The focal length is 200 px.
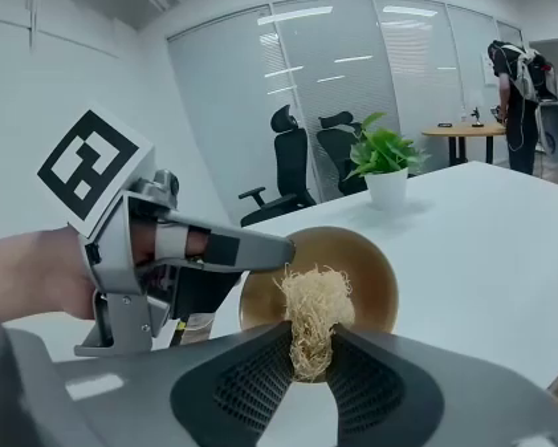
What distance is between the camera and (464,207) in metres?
0.32

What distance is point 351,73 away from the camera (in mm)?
1668

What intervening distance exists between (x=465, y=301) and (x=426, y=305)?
5.2 cm

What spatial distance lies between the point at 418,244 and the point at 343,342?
0.30m

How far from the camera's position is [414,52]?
1493 mm

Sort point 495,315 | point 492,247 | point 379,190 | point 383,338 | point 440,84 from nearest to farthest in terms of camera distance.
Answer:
point 383,338, point 495,315, point 492,247, point 379,190, point 440,84

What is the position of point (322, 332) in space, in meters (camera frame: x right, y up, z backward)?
(0.021, -0.056, -0.092)

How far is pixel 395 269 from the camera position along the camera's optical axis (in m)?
0.26

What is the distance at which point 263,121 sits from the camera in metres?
1.90

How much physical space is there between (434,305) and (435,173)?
552mm

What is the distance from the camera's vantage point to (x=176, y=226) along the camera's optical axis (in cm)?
12.4

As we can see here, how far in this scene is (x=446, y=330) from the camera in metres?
0.15

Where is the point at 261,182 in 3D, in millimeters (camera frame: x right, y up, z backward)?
(-188, 436, -2134)

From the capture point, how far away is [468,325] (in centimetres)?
14.5

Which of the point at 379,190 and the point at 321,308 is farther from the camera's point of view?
the point at 379,190

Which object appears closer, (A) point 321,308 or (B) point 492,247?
(A) point 321,308

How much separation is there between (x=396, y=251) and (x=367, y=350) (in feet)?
0.94

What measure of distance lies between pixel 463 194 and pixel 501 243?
0.22m

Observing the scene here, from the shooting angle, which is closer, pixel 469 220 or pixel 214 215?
pixel 469 220

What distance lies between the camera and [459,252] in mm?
234

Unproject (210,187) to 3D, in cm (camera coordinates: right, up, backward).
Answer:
(-74.6, 38.2, -214.8)

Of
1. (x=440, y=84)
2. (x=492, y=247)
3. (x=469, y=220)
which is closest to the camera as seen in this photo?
(x=492, y=247)

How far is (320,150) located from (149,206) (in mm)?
2088
